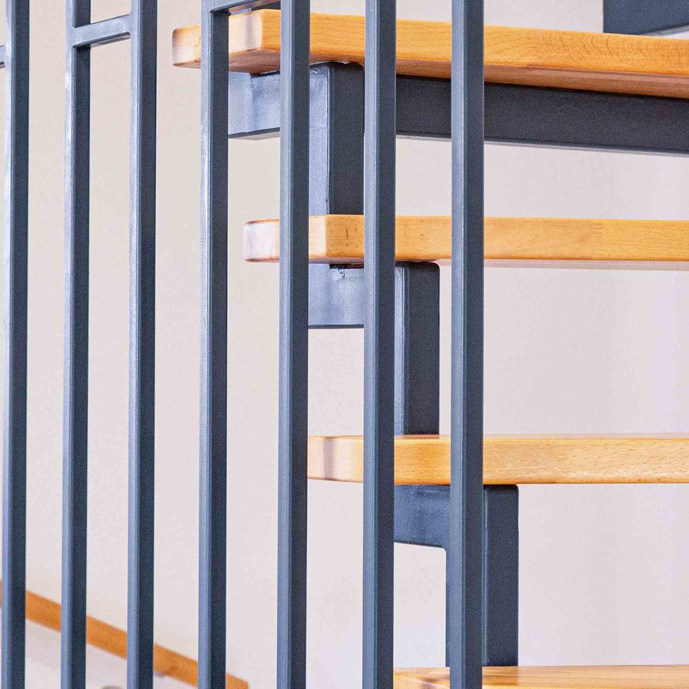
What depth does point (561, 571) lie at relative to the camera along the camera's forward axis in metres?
2.52

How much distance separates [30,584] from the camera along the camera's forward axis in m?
2.74

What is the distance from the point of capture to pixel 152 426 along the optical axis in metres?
1.45

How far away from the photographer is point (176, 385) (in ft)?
9.37

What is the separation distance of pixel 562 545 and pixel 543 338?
0.33 meters

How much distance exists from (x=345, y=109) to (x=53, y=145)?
1.39m

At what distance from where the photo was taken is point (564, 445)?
1.34 metres

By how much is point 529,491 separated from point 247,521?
0.63 metres

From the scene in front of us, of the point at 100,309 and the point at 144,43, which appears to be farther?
the point at 100,309

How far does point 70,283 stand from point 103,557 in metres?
1.36

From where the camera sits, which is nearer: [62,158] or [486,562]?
[486,562]

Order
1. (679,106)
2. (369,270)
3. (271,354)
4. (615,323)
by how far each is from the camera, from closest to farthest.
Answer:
(369,270) → (679,106) → (615,323) → (271,354)

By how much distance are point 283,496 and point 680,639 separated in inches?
48.4

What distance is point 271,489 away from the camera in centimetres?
300

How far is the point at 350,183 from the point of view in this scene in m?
1.44

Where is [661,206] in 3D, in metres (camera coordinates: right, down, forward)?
(0.47, -0.21, 2.36)

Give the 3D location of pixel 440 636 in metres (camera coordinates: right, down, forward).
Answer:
(0.17, 0.52, 2.82)

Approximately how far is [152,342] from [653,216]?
1.14 metres

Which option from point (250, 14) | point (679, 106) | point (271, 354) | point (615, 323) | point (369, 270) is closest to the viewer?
point (369, 270)

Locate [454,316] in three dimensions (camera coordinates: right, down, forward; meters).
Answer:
(0.08, -0.02, 1.14)

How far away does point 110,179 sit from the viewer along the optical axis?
9.12ft

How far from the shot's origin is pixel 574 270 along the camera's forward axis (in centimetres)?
243

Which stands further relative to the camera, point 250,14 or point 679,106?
point 679,106
